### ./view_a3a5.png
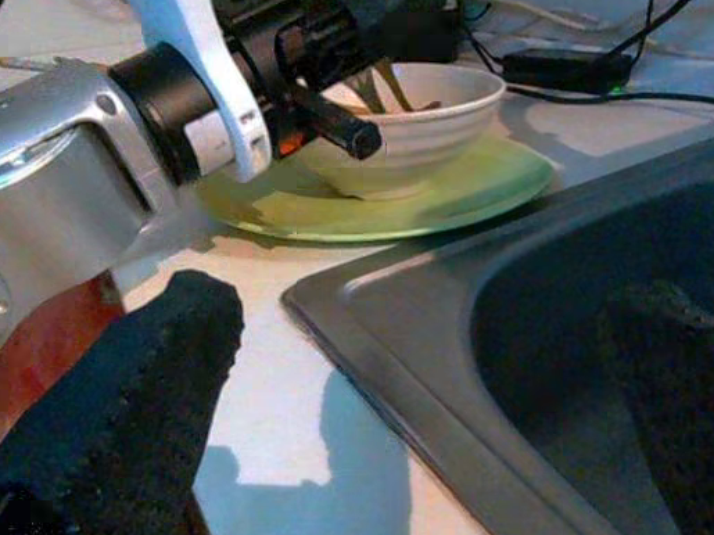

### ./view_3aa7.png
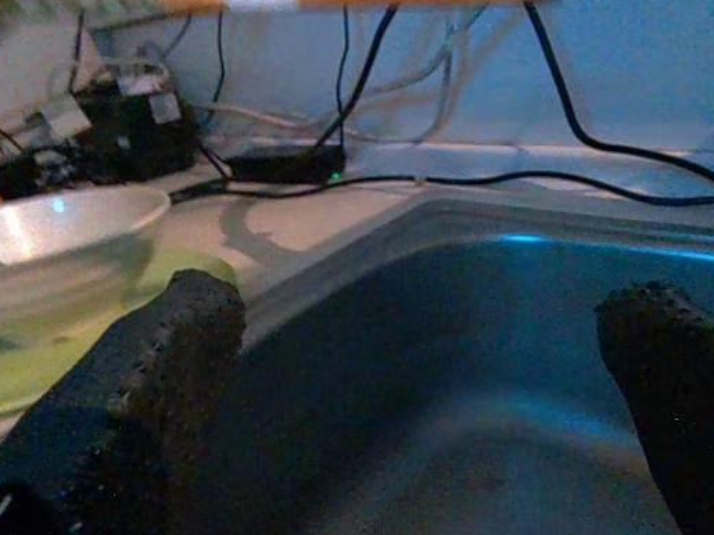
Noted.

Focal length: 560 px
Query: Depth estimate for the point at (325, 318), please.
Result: 36.6 cm.
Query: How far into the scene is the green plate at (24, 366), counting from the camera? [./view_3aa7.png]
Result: 30.6 cm.
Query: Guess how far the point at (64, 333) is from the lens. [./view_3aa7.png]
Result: 32.2 cm.
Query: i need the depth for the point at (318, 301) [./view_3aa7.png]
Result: 36.3 cm.
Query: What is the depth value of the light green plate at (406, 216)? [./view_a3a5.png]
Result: 32.2 cm.
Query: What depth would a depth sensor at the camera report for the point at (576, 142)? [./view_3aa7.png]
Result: 45.5 cm.
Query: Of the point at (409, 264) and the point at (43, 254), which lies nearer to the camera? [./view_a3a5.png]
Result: The point at (43, 254).
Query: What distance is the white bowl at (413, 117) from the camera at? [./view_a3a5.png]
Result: 28.3 cm.
